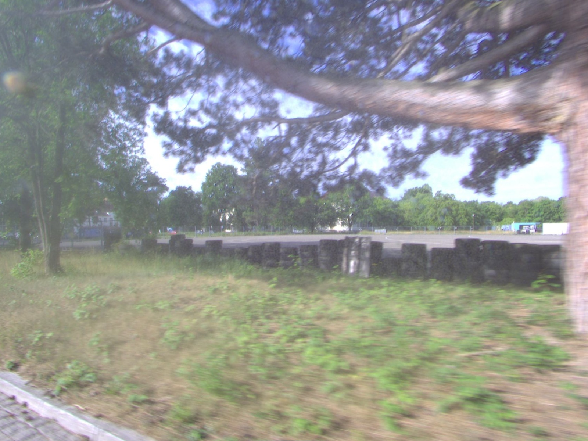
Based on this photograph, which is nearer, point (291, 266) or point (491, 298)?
point (491, 298)

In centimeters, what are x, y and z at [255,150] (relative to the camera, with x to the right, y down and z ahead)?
(-109, -189, 1013)

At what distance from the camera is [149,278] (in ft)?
29.4

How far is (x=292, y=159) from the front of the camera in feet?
31.8

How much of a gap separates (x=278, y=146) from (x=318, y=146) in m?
1.03

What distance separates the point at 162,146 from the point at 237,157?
2.05 metres

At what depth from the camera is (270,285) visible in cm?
751

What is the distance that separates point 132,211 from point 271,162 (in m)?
7.53

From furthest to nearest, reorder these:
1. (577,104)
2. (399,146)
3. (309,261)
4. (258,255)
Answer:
(258,255), (309,261), (399,146), (577,104)

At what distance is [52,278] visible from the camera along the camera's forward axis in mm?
8711

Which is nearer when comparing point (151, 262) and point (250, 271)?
point (250, 271)

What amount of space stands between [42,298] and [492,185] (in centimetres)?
1032

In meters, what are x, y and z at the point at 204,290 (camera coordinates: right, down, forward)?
(-1.79, 1.35, 7.18)

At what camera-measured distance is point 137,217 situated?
14.2 metres

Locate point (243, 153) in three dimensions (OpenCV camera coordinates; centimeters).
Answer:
(-139, -178, 998)

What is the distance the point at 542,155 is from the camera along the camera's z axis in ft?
27.8

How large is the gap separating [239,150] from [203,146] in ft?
3.73

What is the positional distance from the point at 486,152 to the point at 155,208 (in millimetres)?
11816

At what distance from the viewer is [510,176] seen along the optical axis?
30.1ft

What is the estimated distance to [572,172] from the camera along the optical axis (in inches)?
144

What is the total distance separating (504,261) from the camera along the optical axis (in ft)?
29.2

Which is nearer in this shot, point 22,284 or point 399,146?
point 22,284

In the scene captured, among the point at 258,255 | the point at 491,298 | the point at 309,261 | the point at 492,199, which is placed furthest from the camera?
the point at 258,255
